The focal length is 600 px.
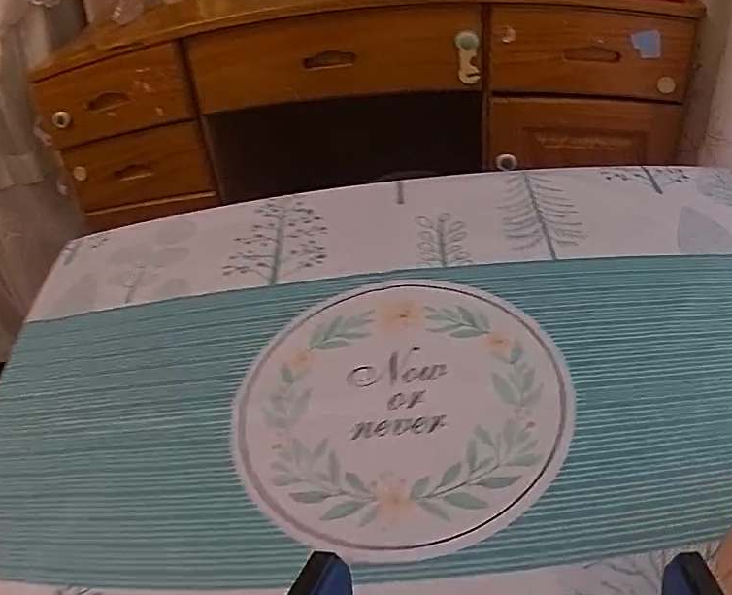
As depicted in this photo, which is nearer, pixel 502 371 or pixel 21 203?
pixel 502 371

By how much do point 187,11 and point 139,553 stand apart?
1019 mm

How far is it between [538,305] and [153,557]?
0.952ft

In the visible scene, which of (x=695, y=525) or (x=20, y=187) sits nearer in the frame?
(x=695, y=525)

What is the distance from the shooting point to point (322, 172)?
1.09 m

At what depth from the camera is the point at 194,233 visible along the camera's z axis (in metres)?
0.52

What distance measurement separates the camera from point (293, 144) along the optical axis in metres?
1.06

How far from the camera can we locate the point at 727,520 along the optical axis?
0.823ft

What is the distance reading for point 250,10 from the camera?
0.91 m

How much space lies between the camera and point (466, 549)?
10.66 inches

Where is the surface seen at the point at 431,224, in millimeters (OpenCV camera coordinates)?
(51, -59, 475)

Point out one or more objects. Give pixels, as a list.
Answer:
- teal striped band (116, 446)

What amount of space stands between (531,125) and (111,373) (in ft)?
2.63

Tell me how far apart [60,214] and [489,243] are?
3.541 ft

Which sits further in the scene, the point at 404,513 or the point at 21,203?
the point at 21,203

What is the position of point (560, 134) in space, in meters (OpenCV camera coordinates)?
(0.321, -0.291, 0.970)

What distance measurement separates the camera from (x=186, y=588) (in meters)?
0.28

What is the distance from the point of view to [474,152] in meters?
1.02
